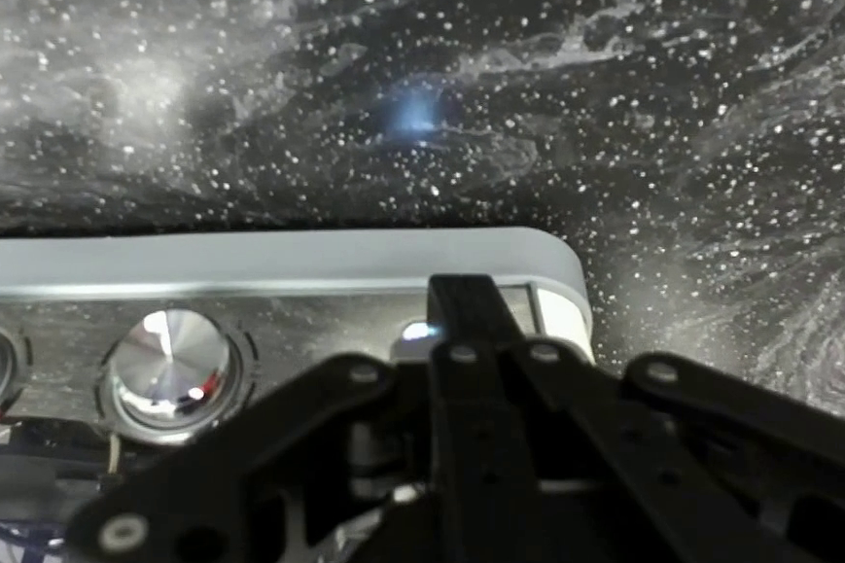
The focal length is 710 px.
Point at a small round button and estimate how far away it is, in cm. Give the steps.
Location: (174, 362)
Opposite edges: (118, 424), (220, 330)
Span in the image = sqrt((220 - 118)^2 + (424 - 330)^2) = 139 px
Real span: about 3.2 cm
Depth = focal length * real span / span in the image = 710 * 3.2 / 139 = 16.3 cm
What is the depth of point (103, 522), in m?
0.087
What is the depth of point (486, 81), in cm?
17.1
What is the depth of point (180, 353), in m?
0.174
